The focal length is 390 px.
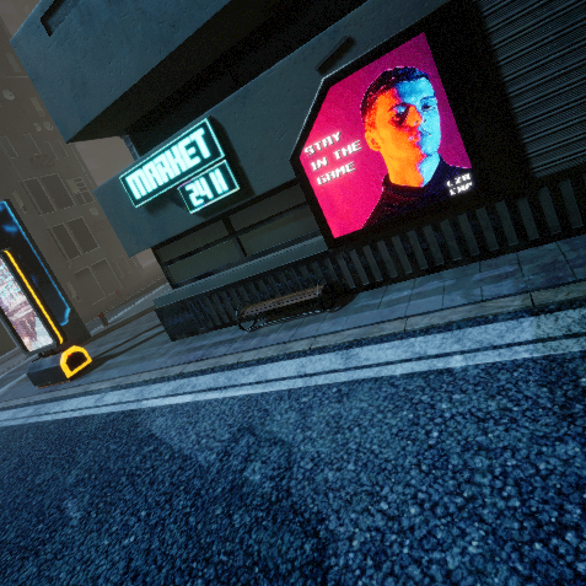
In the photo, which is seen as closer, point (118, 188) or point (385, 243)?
point (385, 243)

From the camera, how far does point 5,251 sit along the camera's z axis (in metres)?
8.43

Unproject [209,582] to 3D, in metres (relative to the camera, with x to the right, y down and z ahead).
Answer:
(-0.56, 1.89, 2.63)

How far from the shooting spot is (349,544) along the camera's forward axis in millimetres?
2493

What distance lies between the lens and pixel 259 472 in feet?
11.2

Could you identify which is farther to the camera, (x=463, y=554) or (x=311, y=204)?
(x=311, y=204)

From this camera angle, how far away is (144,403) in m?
5.94

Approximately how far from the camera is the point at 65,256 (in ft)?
72.4

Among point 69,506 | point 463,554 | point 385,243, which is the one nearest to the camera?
point 463,554

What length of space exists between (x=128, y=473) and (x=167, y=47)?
5.87m

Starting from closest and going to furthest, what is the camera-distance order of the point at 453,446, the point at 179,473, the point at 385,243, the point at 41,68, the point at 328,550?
1. the point at 328,550
2. the point at 453,446
3. the point at 179,473
4. the point at 385,243
5. the point at 41,68

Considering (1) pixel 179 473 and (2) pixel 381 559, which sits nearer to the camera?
(2) pixel 381 559

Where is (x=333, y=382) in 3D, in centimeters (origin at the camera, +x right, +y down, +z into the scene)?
(41, 93, 424)

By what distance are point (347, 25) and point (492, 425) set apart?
15.3 ft

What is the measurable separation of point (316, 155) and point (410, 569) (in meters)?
4.81

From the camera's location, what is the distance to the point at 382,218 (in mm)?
5640

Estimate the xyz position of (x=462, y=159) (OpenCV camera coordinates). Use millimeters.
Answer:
(2069, -1668, 4970)

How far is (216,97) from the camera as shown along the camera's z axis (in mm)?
7107

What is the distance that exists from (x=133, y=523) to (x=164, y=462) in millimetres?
749

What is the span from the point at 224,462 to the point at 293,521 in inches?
44.9

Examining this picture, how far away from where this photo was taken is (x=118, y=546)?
10.8ft

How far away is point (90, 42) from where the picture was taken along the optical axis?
6062 mm

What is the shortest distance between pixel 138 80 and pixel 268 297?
4.20 metres
